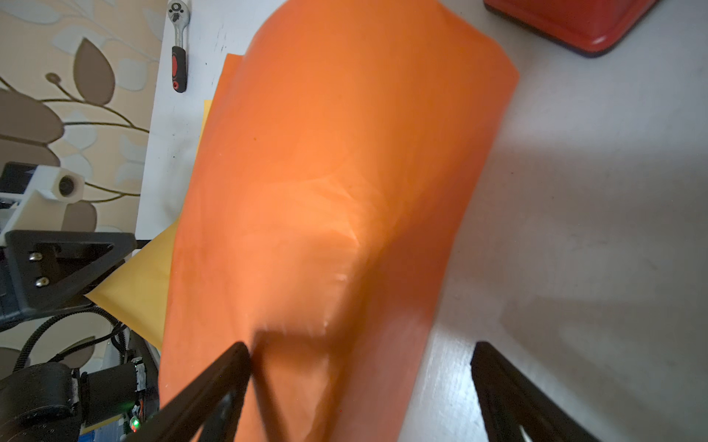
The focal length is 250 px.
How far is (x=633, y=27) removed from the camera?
9.0 centimetres

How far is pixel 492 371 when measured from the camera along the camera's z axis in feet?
0.251

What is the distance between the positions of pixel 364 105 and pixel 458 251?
0.282 ft

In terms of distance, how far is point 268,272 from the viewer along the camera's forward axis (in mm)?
87

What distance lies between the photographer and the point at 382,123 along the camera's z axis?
0.224 feet

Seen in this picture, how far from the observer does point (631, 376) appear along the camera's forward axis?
8.6 cm

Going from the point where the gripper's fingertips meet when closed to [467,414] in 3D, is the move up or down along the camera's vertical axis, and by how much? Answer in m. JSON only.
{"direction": "down", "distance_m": 0.038}

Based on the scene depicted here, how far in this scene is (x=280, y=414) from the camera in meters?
0.083

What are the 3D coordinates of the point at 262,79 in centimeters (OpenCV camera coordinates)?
(-3.7, -4.7, 9.1)

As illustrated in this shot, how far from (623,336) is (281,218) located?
126mm

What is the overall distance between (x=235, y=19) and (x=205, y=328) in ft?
1.133

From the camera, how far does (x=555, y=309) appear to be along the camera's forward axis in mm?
100

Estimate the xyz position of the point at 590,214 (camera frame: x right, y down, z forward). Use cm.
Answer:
(8.8, 0.0, 9.5)

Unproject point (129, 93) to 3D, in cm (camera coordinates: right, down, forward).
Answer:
(-51.0, -25.1, 54.0)

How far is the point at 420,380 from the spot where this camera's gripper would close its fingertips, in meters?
0.058

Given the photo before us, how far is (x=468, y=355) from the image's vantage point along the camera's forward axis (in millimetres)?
118

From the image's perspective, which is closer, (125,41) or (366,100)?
(366,100)

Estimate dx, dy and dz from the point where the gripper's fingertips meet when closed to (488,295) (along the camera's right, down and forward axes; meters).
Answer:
(0.059, -0.016, 0.020)

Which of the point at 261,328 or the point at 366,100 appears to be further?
the point at 261,328

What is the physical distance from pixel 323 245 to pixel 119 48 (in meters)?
0.743

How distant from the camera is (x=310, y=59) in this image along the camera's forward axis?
7.7 cm

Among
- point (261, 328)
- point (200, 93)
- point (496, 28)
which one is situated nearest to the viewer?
point (261, 328)

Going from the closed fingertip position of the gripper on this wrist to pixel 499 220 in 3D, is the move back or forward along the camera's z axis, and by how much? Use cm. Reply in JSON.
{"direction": "forward", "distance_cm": 2.0}

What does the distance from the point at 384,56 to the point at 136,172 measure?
0.738 metres

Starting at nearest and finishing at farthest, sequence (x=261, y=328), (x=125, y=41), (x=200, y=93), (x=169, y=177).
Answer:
(x=261, y=328)
(x=200, y=93)
(x=169, y=177)
(x=125, y=41)

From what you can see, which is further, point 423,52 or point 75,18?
point 75,18
